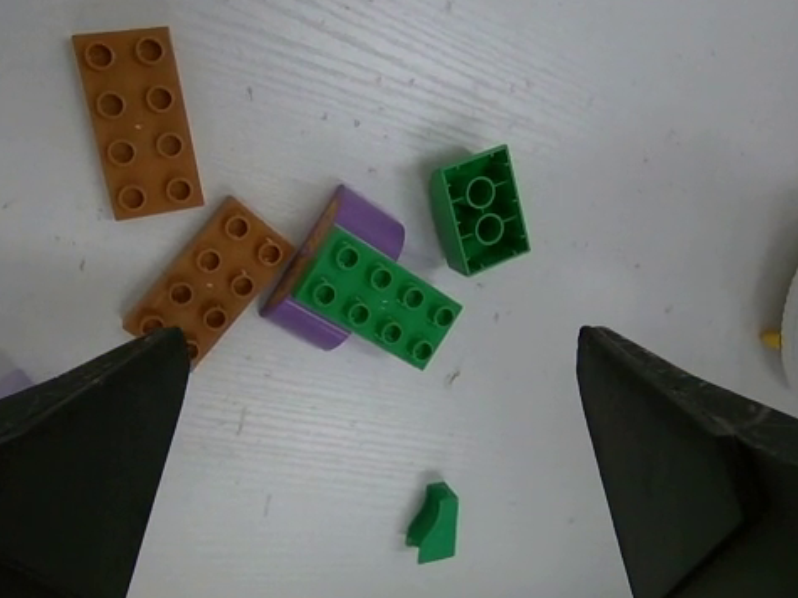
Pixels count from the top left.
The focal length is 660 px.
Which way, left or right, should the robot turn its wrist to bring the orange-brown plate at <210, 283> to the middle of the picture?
left
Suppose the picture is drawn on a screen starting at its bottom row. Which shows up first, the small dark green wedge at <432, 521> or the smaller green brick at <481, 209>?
the small dark green wedge
